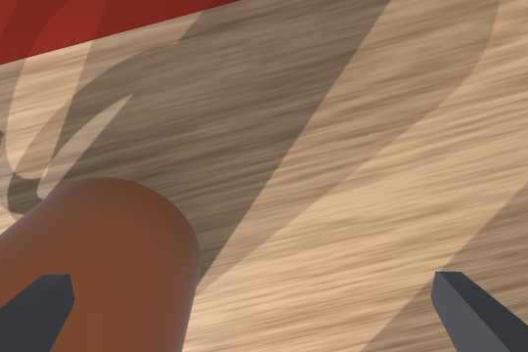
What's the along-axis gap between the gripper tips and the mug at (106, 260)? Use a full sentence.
The forward offset of the mug at (106, 260) from the gripper's fingertips along the tool axis is 1.2 inches.
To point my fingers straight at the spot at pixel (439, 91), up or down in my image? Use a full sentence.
In this camera frame, the fingers aim at the spot at pixel (439, 91) once they move up.
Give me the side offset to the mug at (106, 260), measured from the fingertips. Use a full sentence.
The left/right displacement of the mug at (106, 260) relative to the tool tip is 1.8 inches left.
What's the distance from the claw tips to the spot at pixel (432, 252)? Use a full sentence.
The straight-line distance between the gripper tips and the spot at pixel (432, 252) is 5.1 inches.
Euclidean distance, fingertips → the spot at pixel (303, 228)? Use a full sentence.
The spot at pixel (303, 228) is located 3.8 inches from the end effector's fingertips.
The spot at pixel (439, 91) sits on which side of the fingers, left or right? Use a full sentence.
Relative to the end effector, the spot at pixel (439, 91) falls on the right.
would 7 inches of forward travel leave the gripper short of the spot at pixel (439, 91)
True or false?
false
